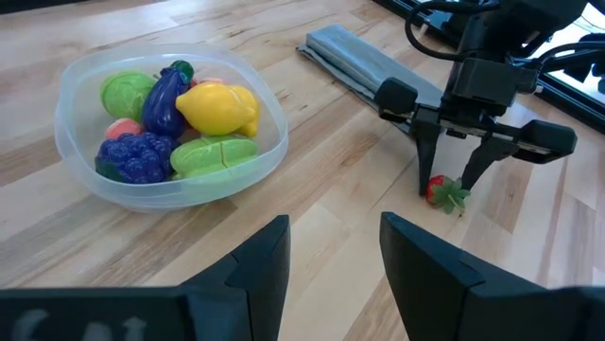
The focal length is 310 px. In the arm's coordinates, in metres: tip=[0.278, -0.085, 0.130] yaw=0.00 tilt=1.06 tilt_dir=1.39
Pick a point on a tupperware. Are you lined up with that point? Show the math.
Tupperware: pixel (77, 151)
Spot straight below the gripper: (259, 322)
Offset right in the picture ~ -0.145 m
Offset up in the picture ~ 0.093 m
Picture right, in the arm's axes = (cos(yaw), sin(yaw)) = (cos(0.00), sin(0.00)) = (1.000, 0.000)
Picture up, in the arm's axes = (-sin(yaw), cos(yaw)) = (0.000, 1.000)
Move = offset right * picture right + offset up * picture up = -0.145 * (1.000, 0.000) + 0.093 * (0.000, 1.000) = (-0.145, 0.093) m
Target = tip + move = (0.278, -0.085) + (-0.145, 0.093) = (0.133, 0.008) m
Length of the move = sqrt((-0.145)**2 + 0.093**2) = 0.172 m
Lined up (within 0.02 m)? 0.172 >= 0.02, so no
